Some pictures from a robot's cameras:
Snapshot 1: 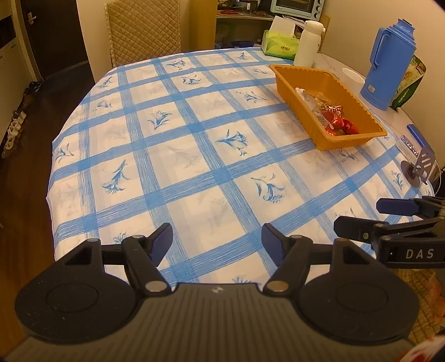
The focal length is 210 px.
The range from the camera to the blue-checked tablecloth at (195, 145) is 37 centimetres.
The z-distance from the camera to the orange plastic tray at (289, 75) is 48 centimetres.
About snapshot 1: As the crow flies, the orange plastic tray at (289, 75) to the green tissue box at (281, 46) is 24 centimetres.
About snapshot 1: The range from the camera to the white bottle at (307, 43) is 52 centimetres.
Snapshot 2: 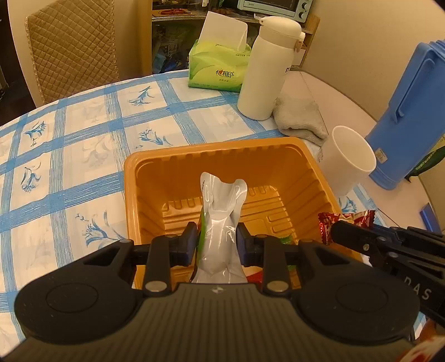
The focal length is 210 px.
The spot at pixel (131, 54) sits 97 centimetres from the camera.
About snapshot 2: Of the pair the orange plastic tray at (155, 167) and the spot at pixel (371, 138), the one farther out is the spot at pixel (371, 138).
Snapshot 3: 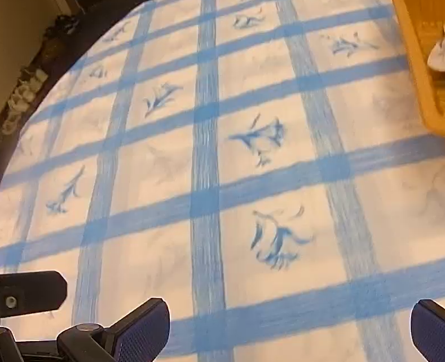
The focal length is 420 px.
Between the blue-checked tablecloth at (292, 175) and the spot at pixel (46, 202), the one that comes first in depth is the blue-checked tablecloth at (292, 175).
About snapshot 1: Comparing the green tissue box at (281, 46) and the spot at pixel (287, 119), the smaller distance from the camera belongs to the spot at pixel (287, 119).
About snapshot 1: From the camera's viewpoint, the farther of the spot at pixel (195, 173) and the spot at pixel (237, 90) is the spot at pixel (237, 90).
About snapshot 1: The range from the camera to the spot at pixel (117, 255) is 9 centimetres.
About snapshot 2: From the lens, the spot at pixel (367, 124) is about 45 centimetres away.
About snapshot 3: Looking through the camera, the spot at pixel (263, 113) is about 41 centimetres away.
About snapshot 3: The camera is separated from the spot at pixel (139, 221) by 37 centimetres.
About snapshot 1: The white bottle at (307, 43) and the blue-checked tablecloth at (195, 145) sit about 52 centimetres from each other.
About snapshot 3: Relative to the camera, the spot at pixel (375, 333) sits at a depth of 24 centimetres.
